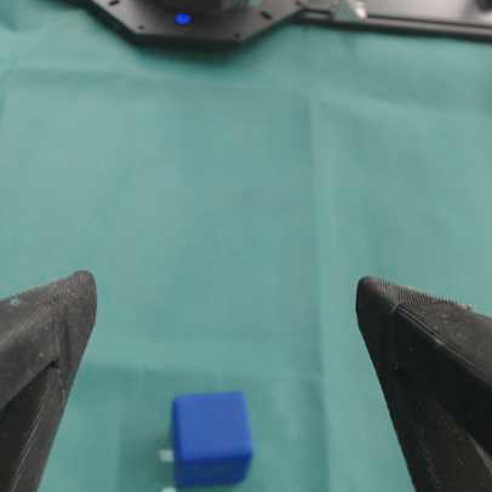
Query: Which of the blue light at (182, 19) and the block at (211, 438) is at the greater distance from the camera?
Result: The blue light lies farther out.
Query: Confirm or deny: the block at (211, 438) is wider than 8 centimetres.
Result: No
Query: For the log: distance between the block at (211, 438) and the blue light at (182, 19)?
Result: About 373 millimetres.
